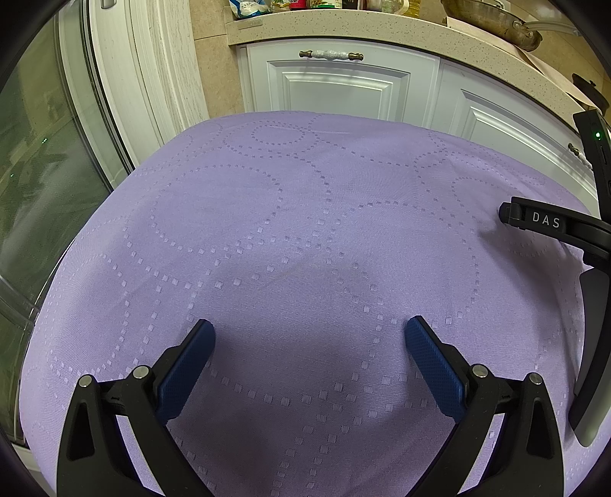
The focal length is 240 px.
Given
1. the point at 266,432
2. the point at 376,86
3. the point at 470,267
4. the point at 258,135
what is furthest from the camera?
the point at 376,86

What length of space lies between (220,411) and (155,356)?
0.045 metres

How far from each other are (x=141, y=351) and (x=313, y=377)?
0.302ft

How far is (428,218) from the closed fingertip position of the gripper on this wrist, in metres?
0.106

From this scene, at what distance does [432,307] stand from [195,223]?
0.514 ft

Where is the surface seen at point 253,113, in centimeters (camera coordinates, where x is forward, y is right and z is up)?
(27.7, -7.7, 20.0)

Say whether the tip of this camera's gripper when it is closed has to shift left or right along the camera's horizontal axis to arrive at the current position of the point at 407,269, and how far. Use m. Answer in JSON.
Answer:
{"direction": "right", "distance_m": 0.056}

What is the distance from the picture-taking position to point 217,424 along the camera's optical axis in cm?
7.7

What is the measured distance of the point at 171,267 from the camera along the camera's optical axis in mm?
126

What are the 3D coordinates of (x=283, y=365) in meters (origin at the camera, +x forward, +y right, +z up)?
(0.095, -0.011, -0.048)

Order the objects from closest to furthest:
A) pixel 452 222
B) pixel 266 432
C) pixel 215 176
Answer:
pixel 266 432, pixel 452 222, pixel 215 176

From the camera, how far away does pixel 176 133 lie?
33.4 centimetres

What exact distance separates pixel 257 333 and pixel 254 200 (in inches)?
3.74

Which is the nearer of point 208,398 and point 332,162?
point 208,398

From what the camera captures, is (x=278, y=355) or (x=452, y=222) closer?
(x=278, y=355)

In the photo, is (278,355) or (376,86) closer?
(278,355)

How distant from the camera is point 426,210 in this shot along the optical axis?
0.153 metres

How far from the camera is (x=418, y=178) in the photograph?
0.177m

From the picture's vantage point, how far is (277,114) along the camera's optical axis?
268mm

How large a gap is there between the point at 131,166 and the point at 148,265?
31.9 centimetres

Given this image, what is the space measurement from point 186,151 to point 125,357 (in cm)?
21.3

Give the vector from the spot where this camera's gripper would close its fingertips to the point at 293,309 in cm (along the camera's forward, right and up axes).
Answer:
(-1.9, -0.7, 0.9)

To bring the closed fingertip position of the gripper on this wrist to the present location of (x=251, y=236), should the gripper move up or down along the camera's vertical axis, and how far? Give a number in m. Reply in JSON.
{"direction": "up", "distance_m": 0.047}

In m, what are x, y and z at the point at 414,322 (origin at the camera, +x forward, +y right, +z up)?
(0.097, 0.048, -0.030)

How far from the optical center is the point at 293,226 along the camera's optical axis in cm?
14.4

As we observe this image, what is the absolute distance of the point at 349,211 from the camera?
15.1 cm

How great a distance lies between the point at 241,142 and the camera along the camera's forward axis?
0.711 feet
